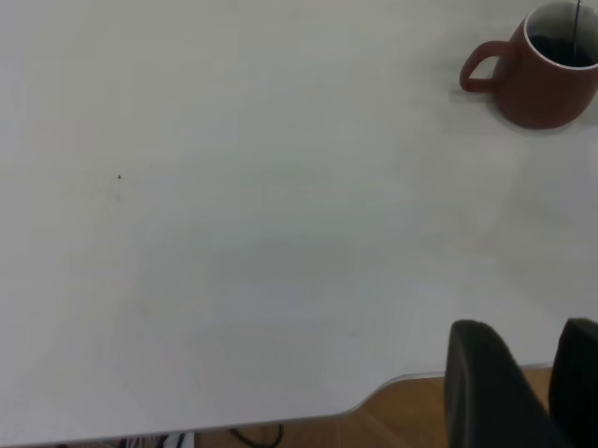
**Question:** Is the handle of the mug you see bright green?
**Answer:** No, it's dark red.

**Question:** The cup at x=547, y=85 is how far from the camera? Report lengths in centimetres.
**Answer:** 49.9 cm

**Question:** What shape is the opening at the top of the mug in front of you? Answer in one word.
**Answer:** Round

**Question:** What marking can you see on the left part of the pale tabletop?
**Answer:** There is a tiny dark speck on the otherwise plain surface.

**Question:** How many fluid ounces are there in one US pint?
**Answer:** There are 16 US fluid ounces in one US pint.

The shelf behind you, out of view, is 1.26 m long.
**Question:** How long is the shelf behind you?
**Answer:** 1.26 m

